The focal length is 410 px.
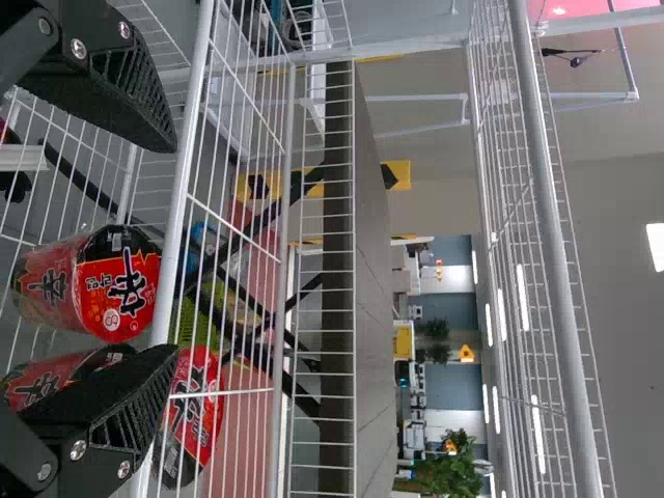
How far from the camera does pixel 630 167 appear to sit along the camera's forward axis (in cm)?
155.0

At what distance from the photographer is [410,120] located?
5.753ft

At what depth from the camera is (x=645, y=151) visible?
1.476 metres

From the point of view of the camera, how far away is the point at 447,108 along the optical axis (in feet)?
5.672

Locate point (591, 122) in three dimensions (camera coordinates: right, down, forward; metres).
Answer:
(0.983, -0.478, 1.560)

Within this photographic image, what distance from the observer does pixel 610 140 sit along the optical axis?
4.984ft

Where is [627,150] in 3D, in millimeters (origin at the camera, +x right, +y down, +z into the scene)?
(1070, -353, 1492)

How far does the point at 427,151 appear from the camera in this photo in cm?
168.2

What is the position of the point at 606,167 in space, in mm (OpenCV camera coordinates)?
(1036, -304, 1556)

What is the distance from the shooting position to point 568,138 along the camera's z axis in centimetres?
156.2

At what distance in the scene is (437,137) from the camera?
1692mm

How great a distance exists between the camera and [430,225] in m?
2.169
